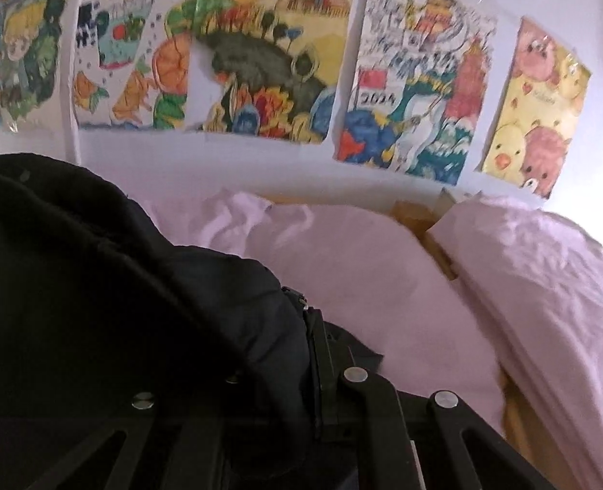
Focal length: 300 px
camera-to-spot at (84, 453) distance (millimeters)	40
farther item, the pink sheet @ (370, 281) vs the spot at (353, 245)	spot at (353, 245)
nearer item, the spot at (193, 412) vs the spot at (118, 12)	spot at (193, 412)
